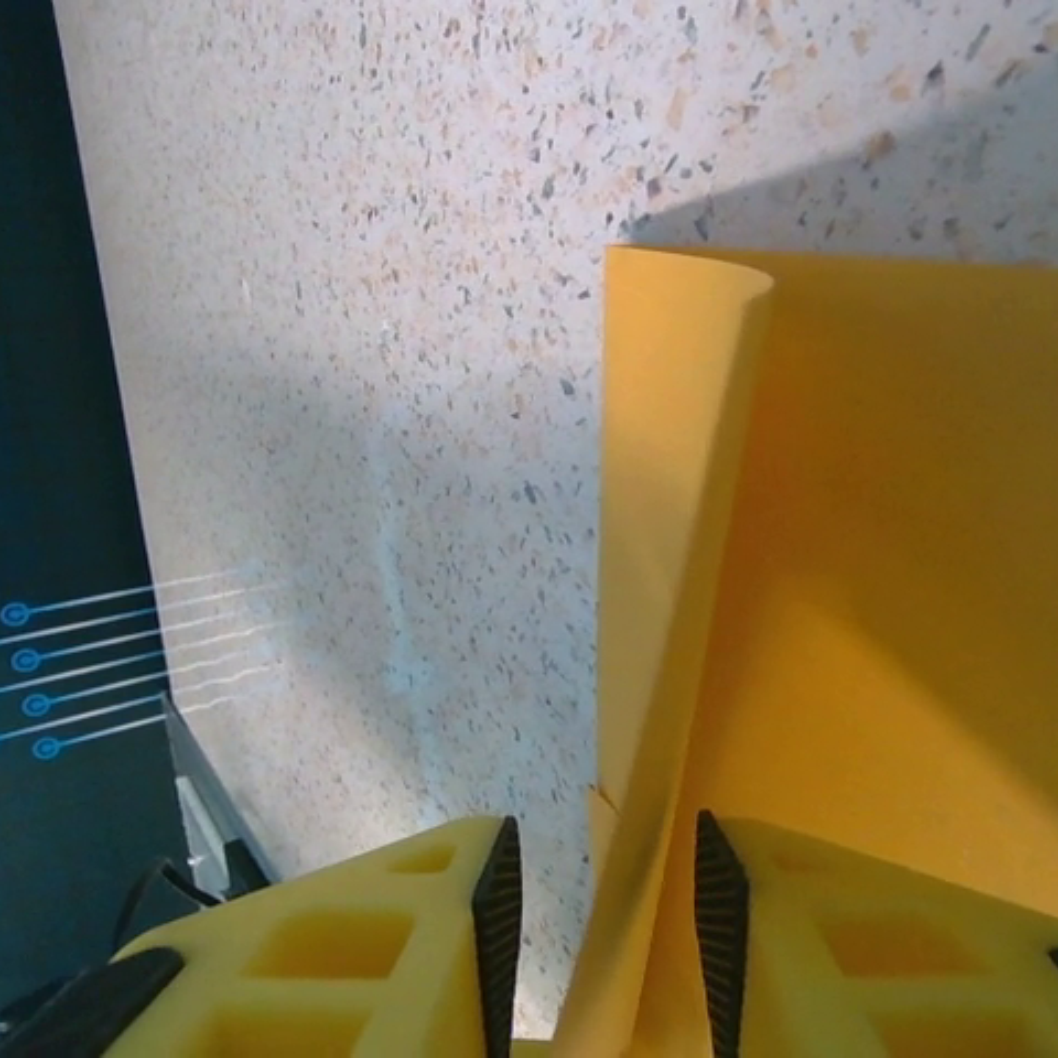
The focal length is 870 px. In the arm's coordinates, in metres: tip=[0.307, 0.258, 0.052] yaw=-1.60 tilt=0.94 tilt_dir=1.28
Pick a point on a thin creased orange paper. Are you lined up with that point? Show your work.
Thin creased orange paper: pixel (953, 523)
Going straight down, the gripper lands at: (854, 743)
Offset right in the image ≈ 0.012 m
Offset up in the image ≈ 0.033 m
Image right, in the arm's axes = (cos(yaw), sin(yaw)) = (cos(-1.60), sin(-1.60)) = (-0.029, -1.000)
Image up, in the arm's axes = (-sin(yaw), cos(yaw)) = (1.000, -0.029)
Move = offset right × image right + offset up × image up = 0.012 × (-0.029, -1.000) + 0.033 × (1.000, -0.029) = (0.033, -0.013) m
Goal = tip + move = (0.307, 0.258) + (0.033, -0.013) = (0.340, 0.245) m
Length of the move = √(0.033² + (-0.013)²) = 0.035 m
Lined up (within 0.02 m)? 0.035 ≥ 0.02, so no
